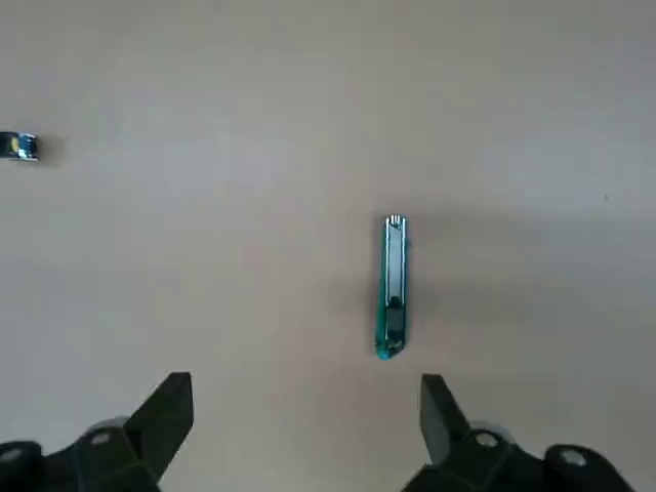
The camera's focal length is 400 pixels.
Is the utility knife within a radius of 14cm around the gripper fingertips? (yes/no)
=> No
